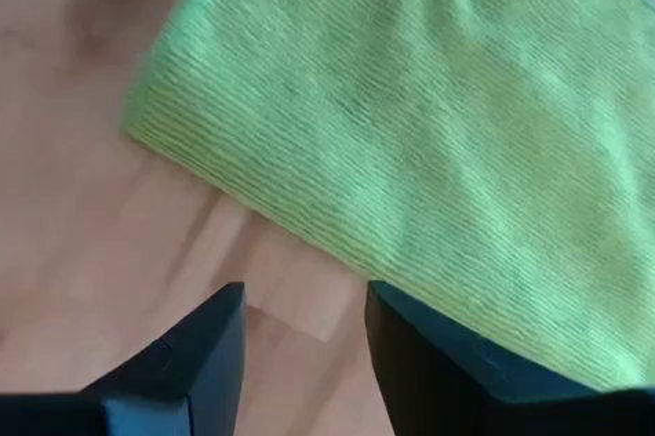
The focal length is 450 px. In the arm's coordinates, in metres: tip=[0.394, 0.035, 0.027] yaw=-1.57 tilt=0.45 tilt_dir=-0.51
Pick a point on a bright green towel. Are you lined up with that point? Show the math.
Bright green towel: pixel (446, 116)
Where the gripper would land: (277, 286)
Error right in the image ≈ 0.059 m
Error up in the image ≈ 0.057 m
Image right, in the arm's axes = (cos(yaw), sin(yaw)) = (cos(-1.57), sin(-1.57)) = (0.001, -1.000)
Image up, in the arm's axes = (-sin(yaw), cos(yaw)) = (1.000, 0.001)
Move = error right × image right + error up × image up = 0.059 × (0.001, -1.000) + 0.057 × (1.000, 0.001) = (0.057, -0.059) m
Goal = tip + move = (0.394, 0.035) + (0.057, -0.059) = (0.451, -0.024) m
Distance to move = √(0.057² + (-0.059)²) = 0.082 m
Lined up (within 0.02 m)? 0.082 ≥ 0.02, so no
